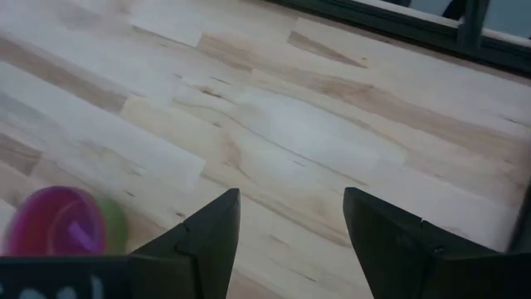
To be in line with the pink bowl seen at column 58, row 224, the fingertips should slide 10.4 inches to the left.
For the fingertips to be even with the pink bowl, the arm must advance 6.9 inches.
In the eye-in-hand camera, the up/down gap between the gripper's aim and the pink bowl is 5.6 inches down.
